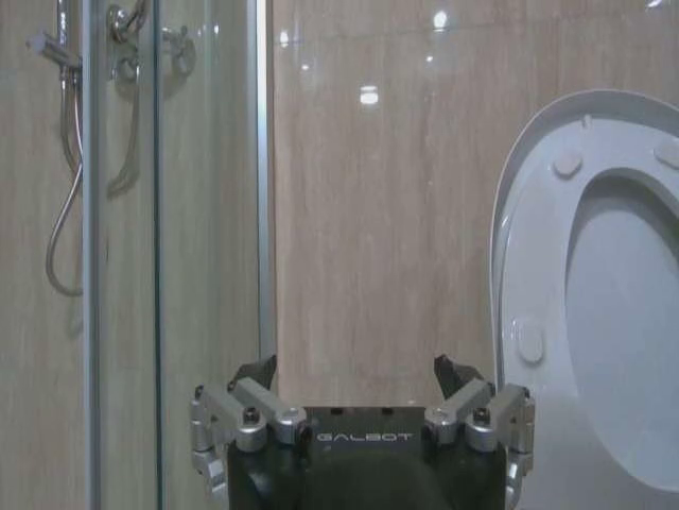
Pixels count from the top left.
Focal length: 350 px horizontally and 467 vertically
Could you estimate how far pixel (437, 107) is from the camera?
Options: 24.9 cm | 128.0 cm | 42.9 cm | 74.1 cm
74.1 cm

Find which of pixel (19, 265) and pixel (539, 52) lies farther from the camera.
Options: pixel (19, 265) | pixel (539, 52)
pixel (19, 265)

Please estimate how far pixel (440, 91) lies from pixel (370, 134).
Options: 16.5 cm | 10.7 cm
16.5 cm

